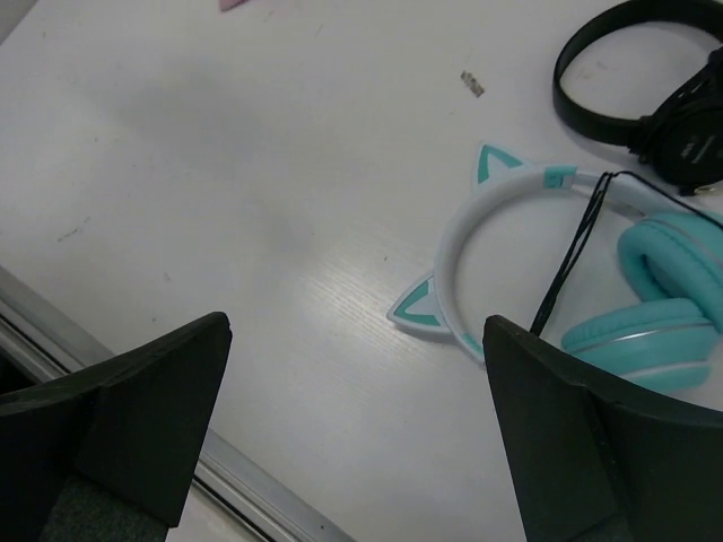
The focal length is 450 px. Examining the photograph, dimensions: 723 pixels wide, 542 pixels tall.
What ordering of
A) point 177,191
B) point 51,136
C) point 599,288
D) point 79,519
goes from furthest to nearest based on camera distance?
point 51,136
point 177,191
point 599,288
point 79,519

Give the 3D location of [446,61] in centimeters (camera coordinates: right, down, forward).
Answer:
(7.2, -19.8, 42.3)

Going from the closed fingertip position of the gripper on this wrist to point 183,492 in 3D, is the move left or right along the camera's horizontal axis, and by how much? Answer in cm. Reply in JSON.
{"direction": "left", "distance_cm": 4.4}

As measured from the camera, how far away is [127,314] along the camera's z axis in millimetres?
407

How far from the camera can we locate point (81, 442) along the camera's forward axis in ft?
0.246

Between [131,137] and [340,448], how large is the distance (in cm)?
37.9

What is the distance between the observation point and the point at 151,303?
1.332 ft

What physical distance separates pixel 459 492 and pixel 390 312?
0.462ft

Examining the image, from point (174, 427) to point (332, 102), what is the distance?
14.97 inches

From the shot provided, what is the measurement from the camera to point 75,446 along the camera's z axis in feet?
0.241

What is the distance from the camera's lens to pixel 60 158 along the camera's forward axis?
0.471 metres

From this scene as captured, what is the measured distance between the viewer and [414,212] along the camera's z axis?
0.386m

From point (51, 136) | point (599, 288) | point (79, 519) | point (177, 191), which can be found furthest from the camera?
point (51, 136)

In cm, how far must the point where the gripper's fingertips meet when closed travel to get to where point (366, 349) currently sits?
21.8

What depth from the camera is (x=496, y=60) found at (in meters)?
0.415

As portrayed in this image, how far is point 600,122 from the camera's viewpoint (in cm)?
34.0

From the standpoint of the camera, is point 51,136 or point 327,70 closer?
point 327,70

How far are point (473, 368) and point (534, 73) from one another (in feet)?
0.894

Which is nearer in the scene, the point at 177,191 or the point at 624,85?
the point at 624,85

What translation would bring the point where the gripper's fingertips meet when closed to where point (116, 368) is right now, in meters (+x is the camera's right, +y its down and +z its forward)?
(-0.048, 0.002, -0.056)

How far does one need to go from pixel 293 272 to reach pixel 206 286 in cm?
8.3

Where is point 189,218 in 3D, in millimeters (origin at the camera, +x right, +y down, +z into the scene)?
(-175, -47, 423)

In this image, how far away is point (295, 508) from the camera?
0.338 metres

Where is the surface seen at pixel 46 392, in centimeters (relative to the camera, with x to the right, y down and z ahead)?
(-6.0, 2.3, 8.1)

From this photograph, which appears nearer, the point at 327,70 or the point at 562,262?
the point at 562,262

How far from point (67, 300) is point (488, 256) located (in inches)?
15.55

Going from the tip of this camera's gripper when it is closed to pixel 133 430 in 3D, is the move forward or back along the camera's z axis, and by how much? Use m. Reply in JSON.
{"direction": "back", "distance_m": 0.058}
